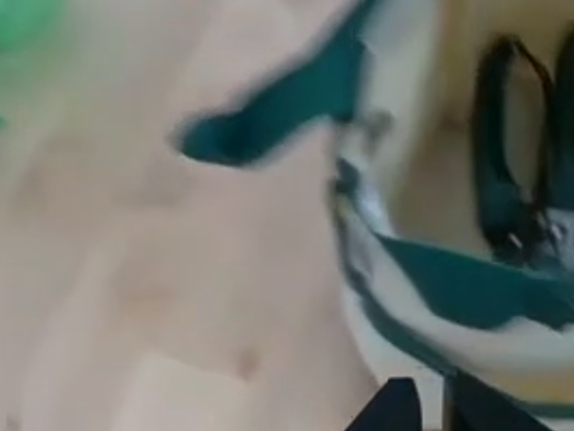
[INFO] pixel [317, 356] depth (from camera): 0.299 metres
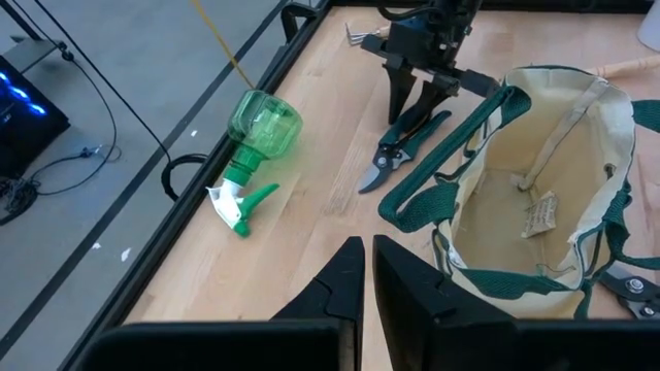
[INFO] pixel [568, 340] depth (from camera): 0.035 metres
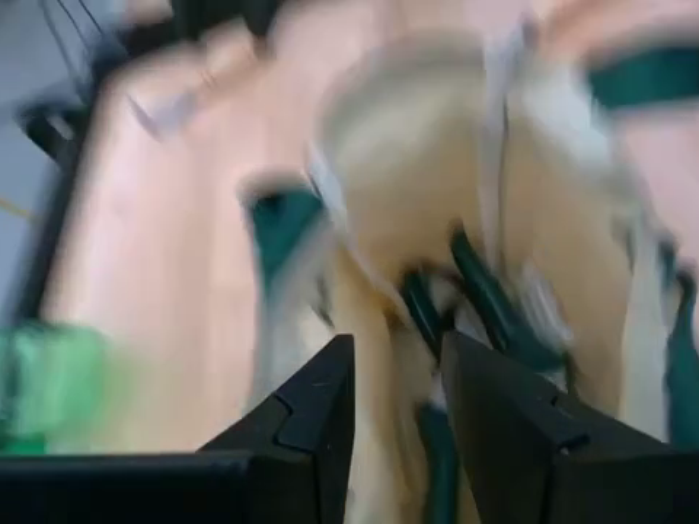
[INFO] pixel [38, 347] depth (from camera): 0.284 metres
